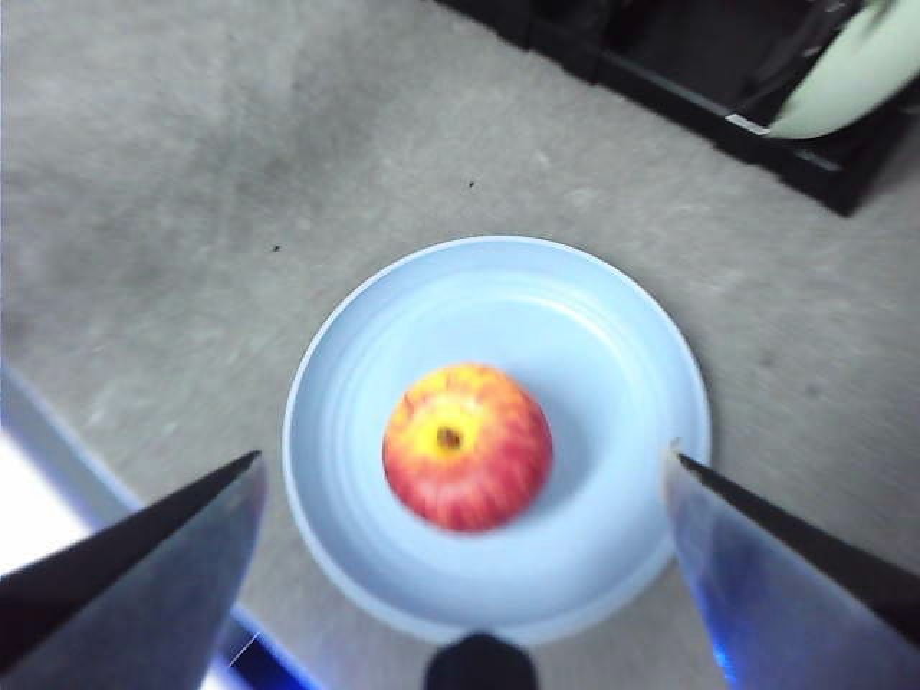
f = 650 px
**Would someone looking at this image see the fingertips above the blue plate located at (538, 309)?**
No.

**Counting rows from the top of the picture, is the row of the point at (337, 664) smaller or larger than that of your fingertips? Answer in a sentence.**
The row number is larger for the point at (337, 664).

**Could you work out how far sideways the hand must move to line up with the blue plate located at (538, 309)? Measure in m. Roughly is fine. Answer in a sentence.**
The lateral offset of the blue plate located at (538, 309) from the gripper fingertips is 0.04 meters to the right.

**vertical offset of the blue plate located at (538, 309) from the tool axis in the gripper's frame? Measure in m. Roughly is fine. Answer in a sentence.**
In the gripper frame, the vertical correction needed to align with the blue plate located at (538, 309) is 0.04 meters down.

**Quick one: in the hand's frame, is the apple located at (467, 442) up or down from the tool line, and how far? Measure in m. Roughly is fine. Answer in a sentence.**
The TCP, moving up or down in the gripper's own frame to center on the apple located at (467, 442), needs to go 0.06 meters down.

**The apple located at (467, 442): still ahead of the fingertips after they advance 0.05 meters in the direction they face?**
Yes.

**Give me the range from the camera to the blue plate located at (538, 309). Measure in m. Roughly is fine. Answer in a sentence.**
In this image, the depth of the blue plate located at (538, 309) is roughly 0.35 meters.

